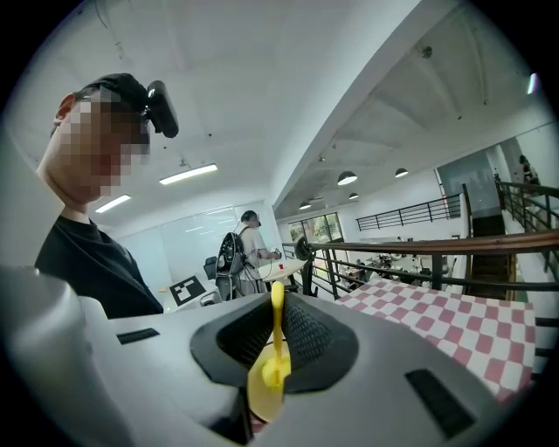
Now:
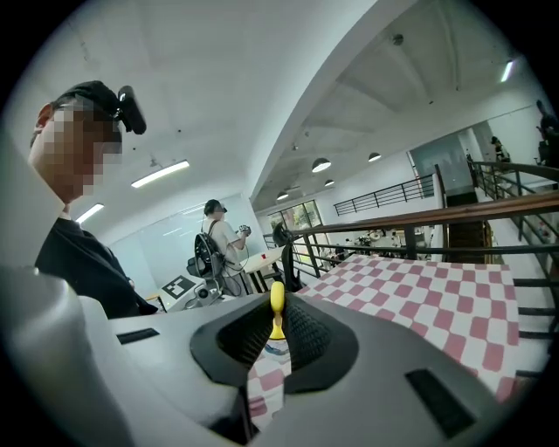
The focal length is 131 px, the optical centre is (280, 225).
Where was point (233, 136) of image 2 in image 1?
[261, 144]
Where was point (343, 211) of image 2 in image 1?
[366, 226]
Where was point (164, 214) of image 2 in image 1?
[188, 212]
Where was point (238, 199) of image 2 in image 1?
[261, 205]
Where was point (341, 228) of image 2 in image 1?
[364, 248]
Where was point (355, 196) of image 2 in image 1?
[379, 212]
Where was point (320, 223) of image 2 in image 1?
[340, 236]
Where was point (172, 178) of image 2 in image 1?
[199, 179]
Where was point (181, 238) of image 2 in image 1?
[201, 236]
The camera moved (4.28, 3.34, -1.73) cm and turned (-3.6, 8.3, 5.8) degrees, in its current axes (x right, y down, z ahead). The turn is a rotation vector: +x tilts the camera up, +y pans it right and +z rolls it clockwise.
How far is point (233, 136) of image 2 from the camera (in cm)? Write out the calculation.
Same point in image 1: (261, 144)
Lens distortion: too large to triangulate
Depth ~ 224.4 cm
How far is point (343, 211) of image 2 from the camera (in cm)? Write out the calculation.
Same point in image 1: (366, 226)
Lens distortion: too large to triangulate
Depth ~ 633.2 cm
